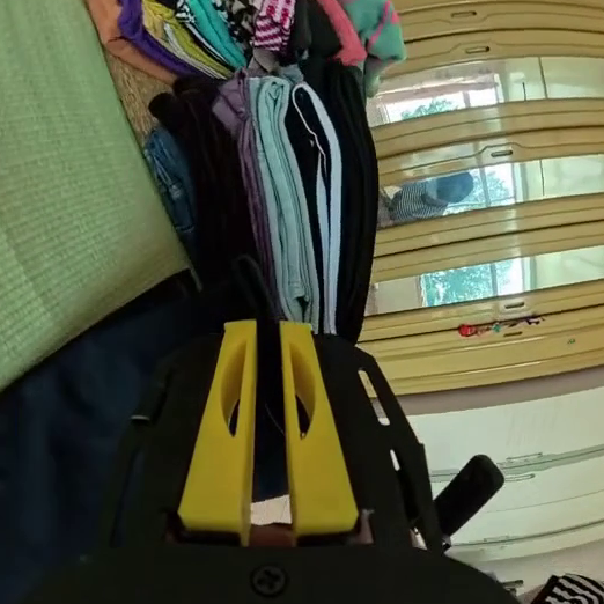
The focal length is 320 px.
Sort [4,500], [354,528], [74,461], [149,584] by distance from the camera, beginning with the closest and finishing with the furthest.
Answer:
[149,584] < [354,528] < [4,500] < [74,461]

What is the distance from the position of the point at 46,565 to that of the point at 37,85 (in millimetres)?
489

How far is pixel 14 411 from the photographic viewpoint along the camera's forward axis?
19.5 cm

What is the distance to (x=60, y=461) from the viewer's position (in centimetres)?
21.5

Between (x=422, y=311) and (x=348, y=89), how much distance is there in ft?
4.833

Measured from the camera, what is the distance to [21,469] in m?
0.180

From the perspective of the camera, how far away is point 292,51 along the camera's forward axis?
0.439 meters

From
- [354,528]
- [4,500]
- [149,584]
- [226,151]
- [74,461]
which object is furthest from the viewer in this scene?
[226,151]

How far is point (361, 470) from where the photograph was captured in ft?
0.230

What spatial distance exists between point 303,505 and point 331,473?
0.034 feet

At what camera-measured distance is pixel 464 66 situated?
1.046 m

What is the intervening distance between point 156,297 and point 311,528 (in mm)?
393

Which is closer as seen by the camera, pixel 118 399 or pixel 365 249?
pixel 118 399

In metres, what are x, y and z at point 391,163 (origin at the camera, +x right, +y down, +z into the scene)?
(0.414, -0.633, 1.407)

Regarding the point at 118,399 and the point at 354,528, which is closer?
the point at 354,528

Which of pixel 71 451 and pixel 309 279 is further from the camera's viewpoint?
pixel 309 279

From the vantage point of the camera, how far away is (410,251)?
5.142 ft

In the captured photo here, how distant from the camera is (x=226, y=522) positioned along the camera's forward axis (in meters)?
0.057

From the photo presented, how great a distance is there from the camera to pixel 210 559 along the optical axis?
1.76 inches

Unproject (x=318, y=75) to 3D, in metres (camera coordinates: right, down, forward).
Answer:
(0.027, -0.299, 0.377)

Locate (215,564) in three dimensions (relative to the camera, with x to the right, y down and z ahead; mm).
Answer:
(-14, 46, 44)

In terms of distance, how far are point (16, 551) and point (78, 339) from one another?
209 mm

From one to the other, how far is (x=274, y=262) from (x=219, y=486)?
0.429m
